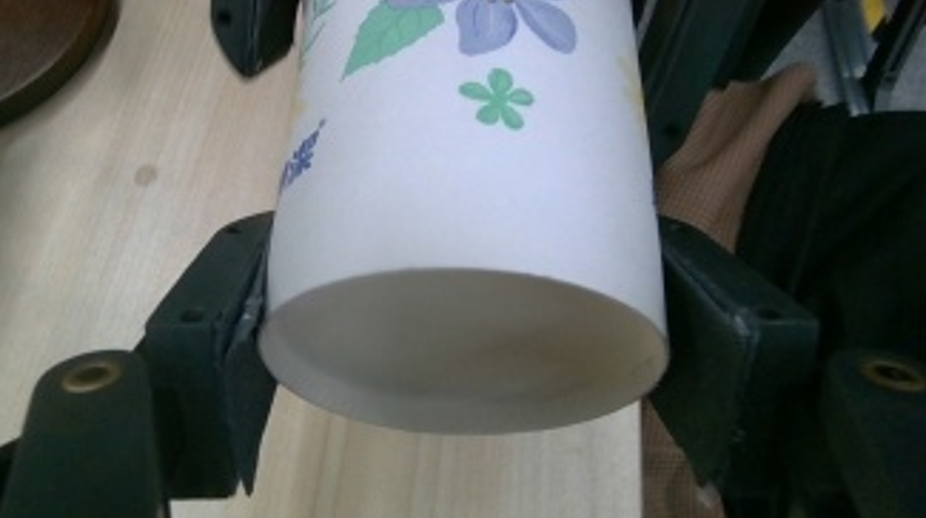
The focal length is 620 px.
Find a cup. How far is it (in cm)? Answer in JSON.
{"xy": [465, 317], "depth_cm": 6.6}
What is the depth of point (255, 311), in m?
0.073
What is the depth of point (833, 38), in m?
1.293
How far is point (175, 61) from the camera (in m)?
0.192
